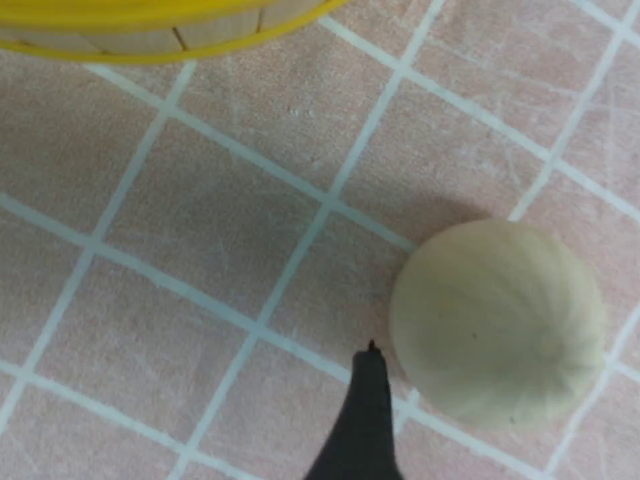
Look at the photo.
* **the bun width:** 53 millimeters
* **the bun depth value:** 140 millimeters
